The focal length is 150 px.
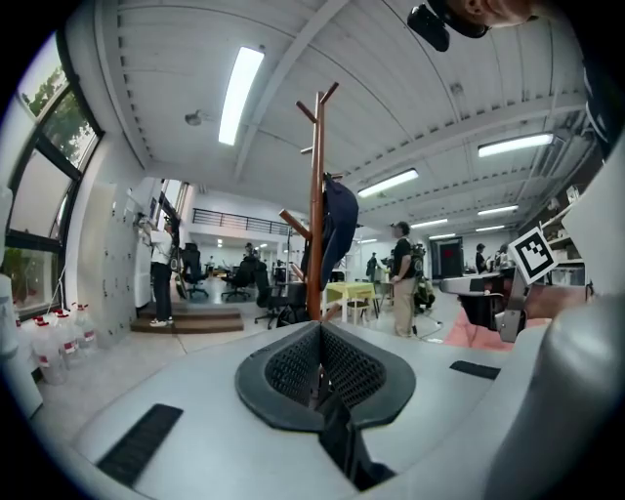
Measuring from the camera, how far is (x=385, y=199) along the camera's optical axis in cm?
358.1

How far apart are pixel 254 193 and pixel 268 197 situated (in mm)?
385

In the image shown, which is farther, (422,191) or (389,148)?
(422,191)

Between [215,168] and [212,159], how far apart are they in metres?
0.27

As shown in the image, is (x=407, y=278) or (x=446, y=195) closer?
(x=407, y=278)

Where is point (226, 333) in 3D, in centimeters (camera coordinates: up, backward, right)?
(-126.0, -182.0, -133.7)

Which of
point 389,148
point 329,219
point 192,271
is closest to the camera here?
point 329,219

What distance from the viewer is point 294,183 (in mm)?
3023

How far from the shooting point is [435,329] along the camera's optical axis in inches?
74.96

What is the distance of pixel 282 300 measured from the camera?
2.59m

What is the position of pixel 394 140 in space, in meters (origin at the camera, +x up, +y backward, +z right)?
(1.600, -1.726, 1.142)

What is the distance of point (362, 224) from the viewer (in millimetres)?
4762

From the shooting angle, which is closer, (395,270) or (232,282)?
(395,270)

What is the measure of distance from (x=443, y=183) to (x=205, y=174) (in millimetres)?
5122

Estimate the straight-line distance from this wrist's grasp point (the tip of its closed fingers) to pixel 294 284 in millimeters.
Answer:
198

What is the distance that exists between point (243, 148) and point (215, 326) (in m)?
2.65

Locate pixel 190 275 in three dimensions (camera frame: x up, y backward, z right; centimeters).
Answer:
(-57.2, -255.4, -265.0)

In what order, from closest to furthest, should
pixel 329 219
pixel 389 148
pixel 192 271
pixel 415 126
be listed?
pixel 329 219, pixel 415 126, pixel 389 148, pixel 192 271

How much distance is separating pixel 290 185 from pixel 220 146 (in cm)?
161.9

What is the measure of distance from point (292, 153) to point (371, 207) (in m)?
2.83

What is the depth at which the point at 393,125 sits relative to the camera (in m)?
1.48

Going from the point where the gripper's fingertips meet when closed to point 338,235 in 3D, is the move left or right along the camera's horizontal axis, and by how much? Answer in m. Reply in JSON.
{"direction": "right", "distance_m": 0.039}

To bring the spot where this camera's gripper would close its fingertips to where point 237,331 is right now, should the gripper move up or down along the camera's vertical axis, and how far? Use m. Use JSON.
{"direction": "down", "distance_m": 1.227}

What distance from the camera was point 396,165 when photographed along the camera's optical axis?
2.08 metres

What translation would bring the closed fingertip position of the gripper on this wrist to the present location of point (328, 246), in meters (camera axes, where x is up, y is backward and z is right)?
(0.058, -0.188, 0.017)

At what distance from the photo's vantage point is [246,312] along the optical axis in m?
2.71

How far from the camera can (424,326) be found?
2103 mm
